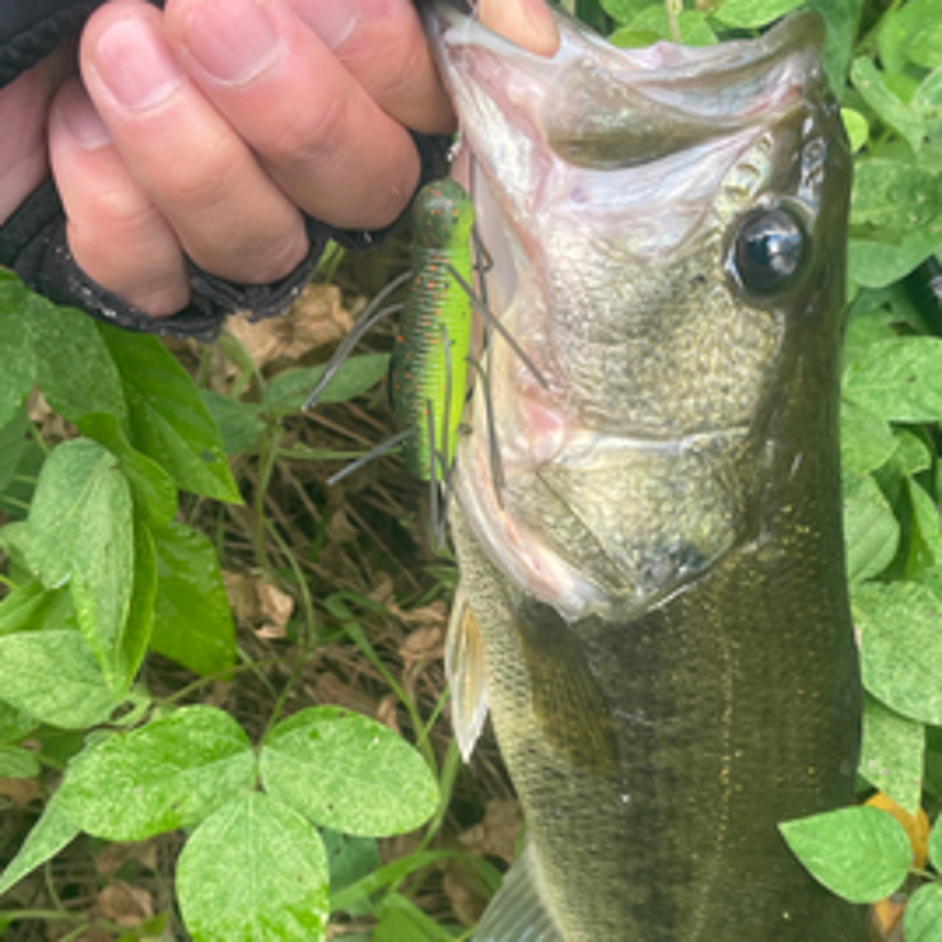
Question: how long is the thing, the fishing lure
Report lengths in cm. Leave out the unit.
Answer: 5.0

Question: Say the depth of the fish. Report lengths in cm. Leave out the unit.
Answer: 27.6

